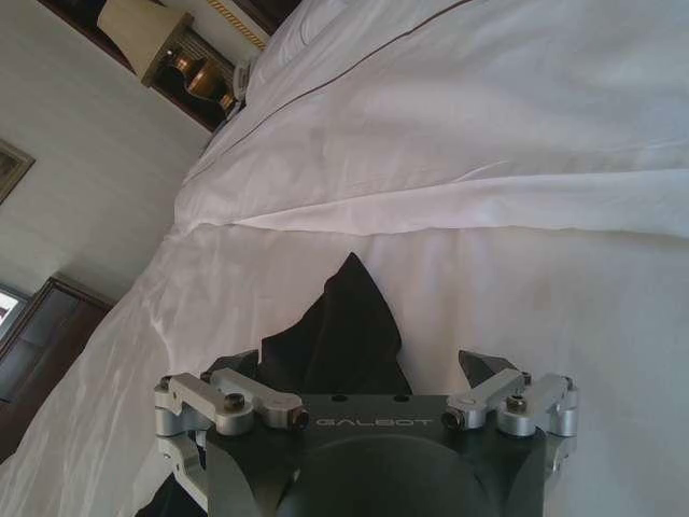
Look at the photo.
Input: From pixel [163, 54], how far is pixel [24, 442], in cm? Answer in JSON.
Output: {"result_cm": 177.5}
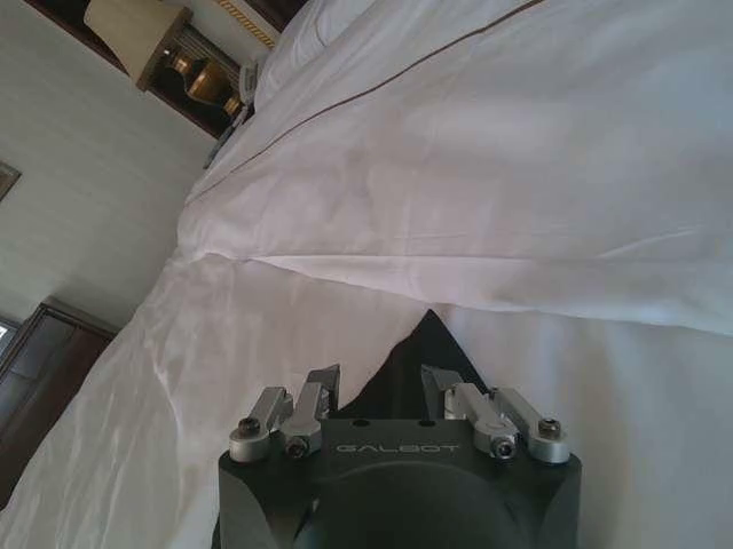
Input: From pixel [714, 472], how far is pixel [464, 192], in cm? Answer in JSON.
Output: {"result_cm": 16.9}
